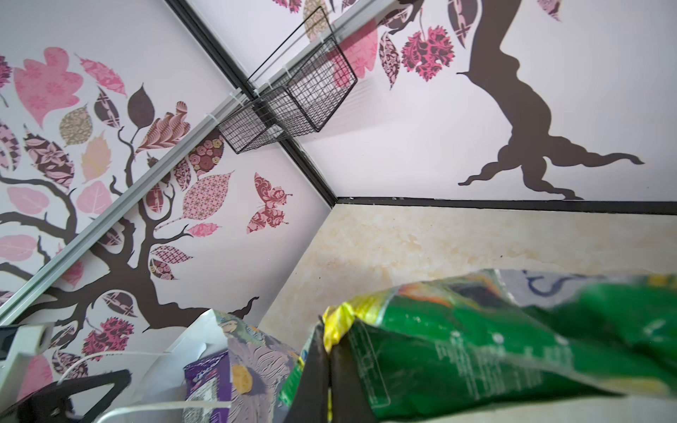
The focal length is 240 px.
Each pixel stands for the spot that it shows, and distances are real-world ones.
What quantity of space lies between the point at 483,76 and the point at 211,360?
60.3 centimetres

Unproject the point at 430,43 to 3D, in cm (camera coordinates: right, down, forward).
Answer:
(16.7, -24.0, 38.6)

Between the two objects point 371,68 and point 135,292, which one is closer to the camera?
point 371,68

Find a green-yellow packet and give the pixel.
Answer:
(512, 329)

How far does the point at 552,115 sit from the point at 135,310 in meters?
0.899

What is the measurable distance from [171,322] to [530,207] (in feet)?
2.777

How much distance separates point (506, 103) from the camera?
388mm

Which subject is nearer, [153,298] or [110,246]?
[110,246]

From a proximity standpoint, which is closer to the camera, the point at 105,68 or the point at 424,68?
the point at 424,68

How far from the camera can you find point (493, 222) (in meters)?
0.460

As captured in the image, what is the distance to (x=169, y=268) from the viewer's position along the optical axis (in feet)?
1.960

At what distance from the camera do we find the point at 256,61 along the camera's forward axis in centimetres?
61.0

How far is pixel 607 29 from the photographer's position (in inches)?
11.04

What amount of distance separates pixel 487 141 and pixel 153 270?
0.784m

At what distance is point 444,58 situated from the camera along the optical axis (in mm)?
391

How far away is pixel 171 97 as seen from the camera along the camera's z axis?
23.27 inches

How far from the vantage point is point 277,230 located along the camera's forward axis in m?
0.783

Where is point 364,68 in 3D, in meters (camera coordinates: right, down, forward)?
(0.073, -0.250, 0.478)
